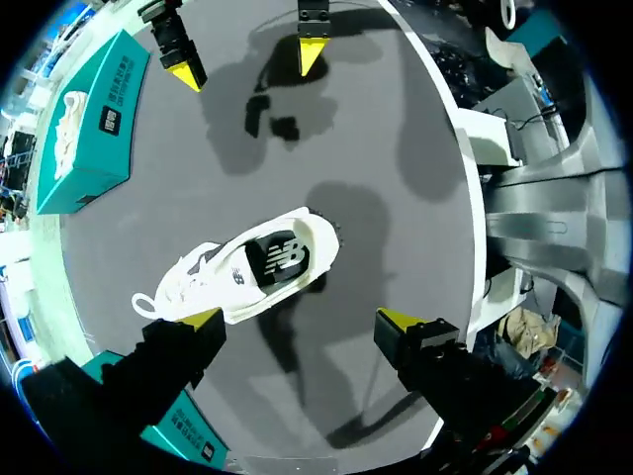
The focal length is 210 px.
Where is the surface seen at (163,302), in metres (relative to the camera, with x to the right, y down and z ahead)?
(-0.204, 0.091, 0.230)

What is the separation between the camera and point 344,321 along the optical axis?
0.300 m

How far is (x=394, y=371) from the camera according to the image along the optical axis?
1.023 ft

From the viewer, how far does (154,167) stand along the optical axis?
27.6 centimetres

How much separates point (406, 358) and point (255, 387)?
0.366 m

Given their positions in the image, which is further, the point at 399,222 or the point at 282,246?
the point at 399,222

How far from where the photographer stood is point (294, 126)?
27.7 cm

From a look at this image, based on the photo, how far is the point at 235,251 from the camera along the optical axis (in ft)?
0.665

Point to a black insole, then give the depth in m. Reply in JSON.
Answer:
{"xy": [283, 258], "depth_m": 0.250}

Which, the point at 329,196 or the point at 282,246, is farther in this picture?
the point at 329,196

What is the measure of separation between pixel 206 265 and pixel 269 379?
0.248 metres

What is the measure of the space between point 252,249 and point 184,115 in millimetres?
272

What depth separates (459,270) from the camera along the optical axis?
11.82 inches

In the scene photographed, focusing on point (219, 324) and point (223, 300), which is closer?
point (219, 324)

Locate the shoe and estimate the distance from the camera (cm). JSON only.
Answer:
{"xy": [248, 267], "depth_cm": 19.8}

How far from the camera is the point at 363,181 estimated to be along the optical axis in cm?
28.5

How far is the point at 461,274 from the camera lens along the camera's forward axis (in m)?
0.301

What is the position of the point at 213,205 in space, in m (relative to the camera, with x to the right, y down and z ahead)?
(-0.142, -0.047, 0.284)

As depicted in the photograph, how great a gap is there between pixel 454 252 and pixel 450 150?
17.9 centimetres
